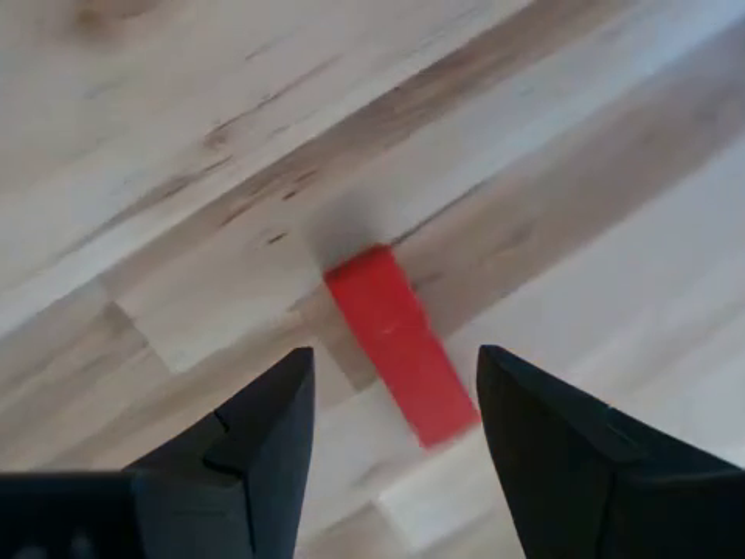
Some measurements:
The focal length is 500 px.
width (the red block at (381,308)) ... 2 centimeters
measured depth of the red block at (381,308) ... 17 centimeters
